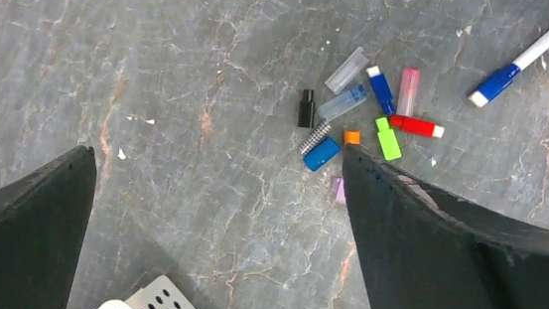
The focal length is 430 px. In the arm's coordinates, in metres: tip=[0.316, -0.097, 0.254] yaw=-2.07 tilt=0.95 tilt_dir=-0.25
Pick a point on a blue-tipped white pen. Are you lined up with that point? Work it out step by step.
Blue-tipped white pen: at (495, 83)
Going straight down, the gripper lands at: (307, 127)
Error right in the image ≈ 0.143 m
Error up in the image ≈ 0.035 m
Image right, in the arm's axes = (cos(yaw), sin(yaw)) = (cos(-2.07), sin(-2.07)) = (-0.479, -0.878)
Image up, in the arm's axes = (-sin(yaw), cos(yaw)) = (0.878, -0.479)
Move = error right × image right + error up × image up = 0.143 × (-0.479, -0.878) + 0.035 × (0.878, -0.479) = (-0.038, -0.142) m
New position = tip + move = (0.316, -0.097) + (-0.038, -0.142) = (0.278, -0.239) m
Distance to move = √((-0.038)² + (-0.142)²) = 0.147 m
Lined up (within 0.02 m)? 0.147 ≥ 0.02, so no
